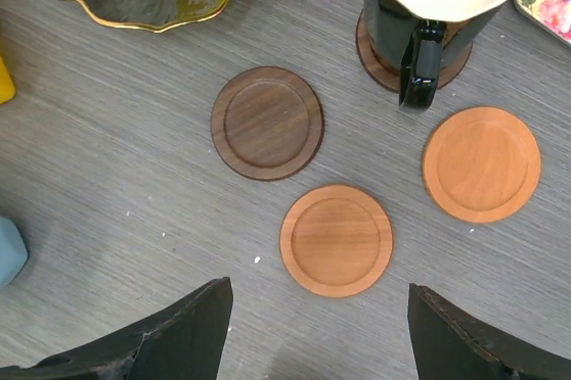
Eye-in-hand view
### Hooking the darker coaster seen at (x=377, y=66) and towing it leftward across the picture would take it which way, away from the centre or toward the centre? Format: JSON
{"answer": "toward the centre"}

### After a vertical flip of this frame, where would the black mug seen at (x=415, y=46) appear: left or right? Format: JSON
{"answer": "right"}

### Which side of the black mug seen at (x=415, y=46) would you tap to send it away from the middle of the picture, right or left? Format: JSON
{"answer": "left"}

